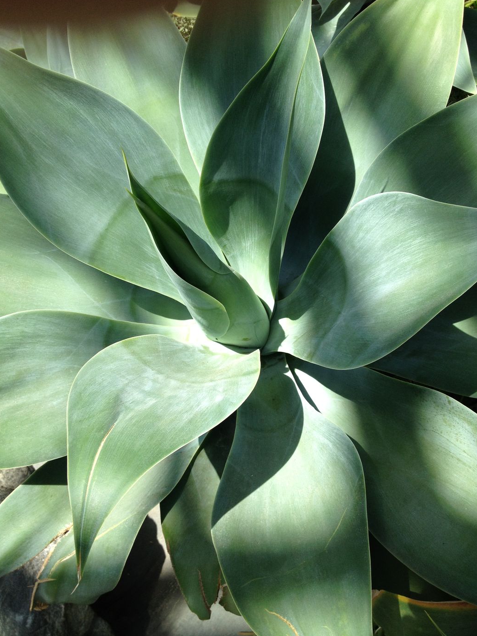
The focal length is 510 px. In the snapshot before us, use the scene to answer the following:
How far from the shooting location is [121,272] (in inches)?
30.1

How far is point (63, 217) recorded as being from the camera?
731 millimetres

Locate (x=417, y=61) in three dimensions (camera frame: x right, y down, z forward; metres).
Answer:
(0.26, -0.37, 0.73)

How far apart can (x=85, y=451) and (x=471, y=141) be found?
602 millimetres

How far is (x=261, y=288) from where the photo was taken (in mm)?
804

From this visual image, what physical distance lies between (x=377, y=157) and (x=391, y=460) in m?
0.41

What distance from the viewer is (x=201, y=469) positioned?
0.80 m

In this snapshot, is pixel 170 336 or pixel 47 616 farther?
pixel 47 616

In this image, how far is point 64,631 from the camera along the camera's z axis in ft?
3.40

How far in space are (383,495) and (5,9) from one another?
1.00 meters

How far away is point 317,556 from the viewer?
607mm

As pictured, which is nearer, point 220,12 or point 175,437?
point 175,437

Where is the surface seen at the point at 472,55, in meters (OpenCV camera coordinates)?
(0.50, -0.56, 1.09)

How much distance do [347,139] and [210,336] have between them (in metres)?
0.37

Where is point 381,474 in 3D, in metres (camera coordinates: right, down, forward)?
(0.19, 0.21, 0.67)

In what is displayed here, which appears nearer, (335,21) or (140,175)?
(140,175)

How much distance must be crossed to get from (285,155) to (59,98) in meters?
0.31

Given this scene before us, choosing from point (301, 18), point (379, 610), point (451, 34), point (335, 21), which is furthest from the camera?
point (335, 21)

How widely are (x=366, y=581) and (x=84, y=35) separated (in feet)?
2.85

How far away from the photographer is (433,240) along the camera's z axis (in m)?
0.54

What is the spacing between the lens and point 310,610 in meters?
0.59

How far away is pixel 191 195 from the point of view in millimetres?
788

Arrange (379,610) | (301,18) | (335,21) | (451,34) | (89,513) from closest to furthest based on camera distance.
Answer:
(89,513) → (301,18) → (451,34) → (379,610) → (335,21)
